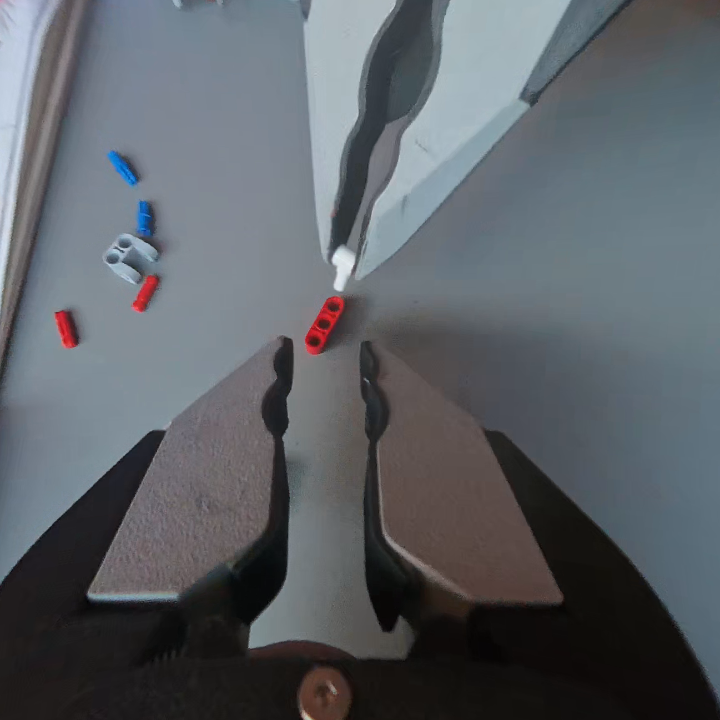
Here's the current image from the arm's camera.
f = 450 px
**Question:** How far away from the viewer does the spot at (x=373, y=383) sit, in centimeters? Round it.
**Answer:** Roughly 11 centimeters.

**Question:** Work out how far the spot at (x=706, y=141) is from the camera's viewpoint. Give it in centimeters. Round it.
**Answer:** Depth: 22 centimeters.

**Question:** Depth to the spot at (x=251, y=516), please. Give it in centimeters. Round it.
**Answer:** Somewhere near 7 centimeters.

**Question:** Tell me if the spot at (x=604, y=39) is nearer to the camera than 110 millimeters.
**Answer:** No.

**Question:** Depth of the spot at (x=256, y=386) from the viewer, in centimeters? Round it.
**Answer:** 11 centimeters or so.

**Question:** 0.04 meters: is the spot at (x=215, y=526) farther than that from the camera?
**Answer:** Yes.

